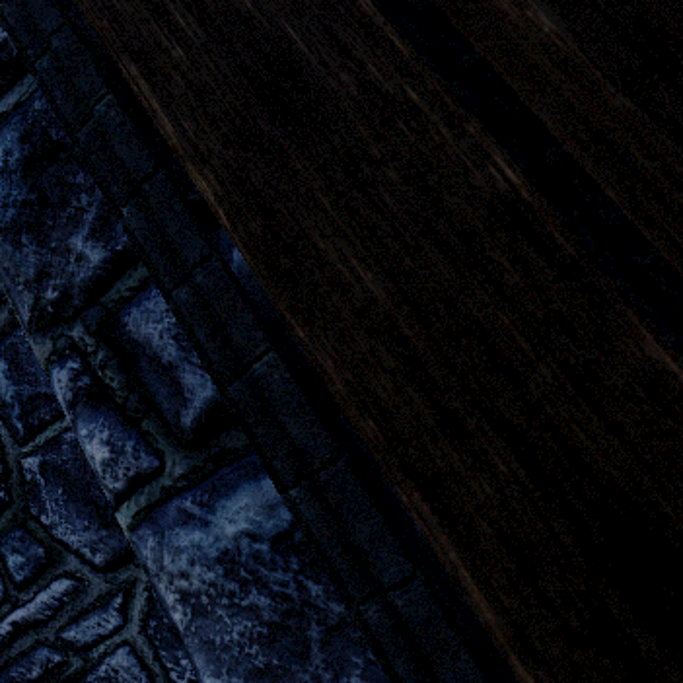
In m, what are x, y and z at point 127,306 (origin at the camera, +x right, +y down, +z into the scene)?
(-0.53, -0.09, 1.48)

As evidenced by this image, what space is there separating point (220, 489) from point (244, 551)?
14 centimetres

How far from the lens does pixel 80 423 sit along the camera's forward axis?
5.08 feet

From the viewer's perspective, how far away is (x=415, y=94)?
793 mm

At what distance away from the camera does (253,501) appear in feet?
4.67

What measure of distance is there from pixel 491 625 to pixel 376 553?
0.19 metres

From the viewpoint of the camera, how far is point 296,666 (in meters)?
1.41

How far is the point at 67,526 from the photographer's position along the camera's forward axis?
3.39m

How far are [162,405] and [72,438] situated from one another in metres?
2.20

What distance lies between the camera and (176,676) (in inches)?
129

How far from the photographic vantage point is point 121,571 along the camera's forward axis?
131 inches

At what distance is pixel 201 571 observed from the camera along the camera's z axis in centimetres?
146

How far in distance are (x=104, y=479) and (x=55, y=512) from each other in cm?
216

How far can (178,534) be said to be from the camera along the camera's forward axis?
147 centimetres

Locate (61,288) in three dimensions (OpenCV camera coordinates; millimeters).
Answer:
(-718, -137, 1526)

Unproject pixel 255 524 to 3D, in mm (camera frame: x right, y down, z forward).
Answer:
(-193, 381, 1424)

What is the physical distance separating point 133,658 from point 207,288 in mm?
2960

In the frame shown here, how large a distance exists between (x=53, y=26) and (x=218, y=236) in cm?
53

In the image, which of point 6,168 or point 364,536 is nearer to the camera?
point 364,536
